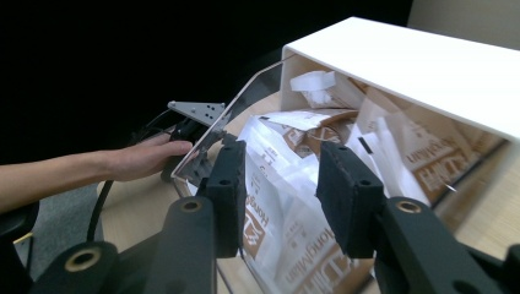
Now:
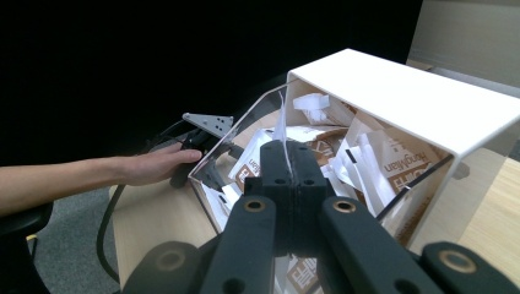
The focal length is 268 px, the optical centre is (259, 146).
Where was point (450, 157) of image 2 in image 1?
[503, 143]
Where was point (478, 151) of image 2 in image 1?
out of view
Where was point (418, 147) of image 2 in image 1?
[445, 130]
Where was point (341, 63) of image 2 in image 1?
[345, 33]
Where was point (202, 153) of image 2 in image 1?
[193, 144]
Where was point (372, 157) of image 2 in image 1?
[392, 146]
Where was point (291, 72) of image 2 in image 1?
[286, 47]
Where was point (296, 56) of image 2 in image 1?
[289, 36]
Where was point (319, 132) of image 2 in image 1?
[323, 117]
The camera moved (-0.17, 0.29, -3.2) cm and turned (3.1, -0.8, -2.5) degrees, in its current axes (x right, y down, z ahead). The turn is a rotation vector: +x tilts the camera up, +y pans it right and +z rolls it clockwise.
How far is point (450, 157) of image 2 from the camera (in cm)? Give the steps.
Match in image 1: (503, 143)
Lens distortion: small
Without the rotation = (503, 143) rotated by (-3.1, 0.8, 2.5) degrees = (510, 168)
Disparity in x = 510 − 450 = 60 px
Pixels from centre = 510 − 259 = 251 px
Depth = (focal length × move right − pixels from centre × move ahead) / disparity = (268 × (-0.17) − 251 × (-3.2)) / 60 = (-45.56 − (-803.2)) / 60 = 757.64 / 60 = 12.6 cm
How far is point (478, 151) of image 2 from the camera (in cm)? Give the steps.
Match in image 1: out of view, so can't triangulate
Depth ≈ 12.9 cm
